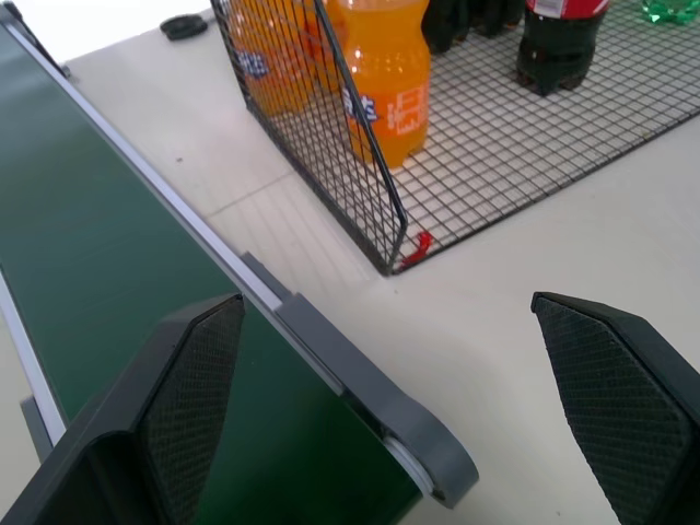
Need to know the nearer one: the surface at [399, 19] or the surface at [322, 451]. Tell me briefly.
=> Looks like the surface at [322, 451].
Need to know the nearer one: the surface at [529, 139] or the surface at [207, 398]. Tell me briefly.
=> Looks like the surface at [207, 398].
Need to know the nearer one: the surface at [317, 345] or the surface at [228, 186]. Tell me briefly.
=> Looks like the surface at [317, 345].
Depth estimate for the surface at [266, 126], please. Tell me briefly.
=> About 37.4 cm from the camera.
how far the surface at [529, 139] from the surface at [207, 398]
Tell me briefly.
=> It's about 32.6 cm.
